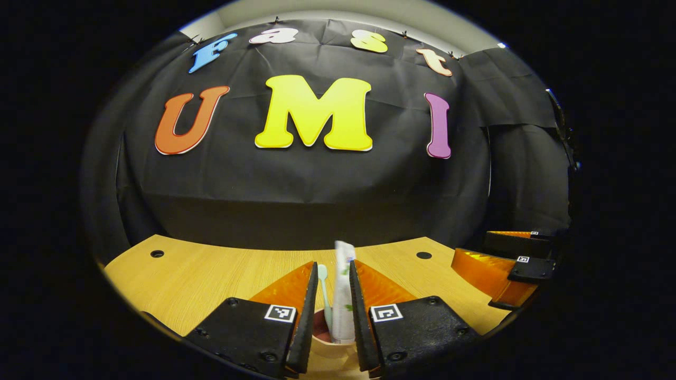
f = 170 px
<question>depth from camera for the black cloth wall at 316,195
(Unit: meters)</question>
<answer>It's roughly 0.448 m from the lens.</answer>
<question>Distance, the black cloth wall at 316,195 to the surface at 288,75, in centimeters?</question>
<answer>Roughly 44.8 cm in a straight line.</answer>
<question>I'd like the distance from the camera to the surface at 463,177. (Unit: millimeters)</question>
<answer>Around 523 mm.</answer>
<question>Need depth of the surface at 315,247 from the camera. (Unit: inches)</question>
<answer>Close to 18.5 in.</answer>
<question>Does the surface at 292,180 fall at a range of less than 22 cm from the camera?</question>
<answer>no</answer>
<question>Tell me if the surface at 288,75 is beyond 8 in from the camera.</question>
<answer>yes</answer>
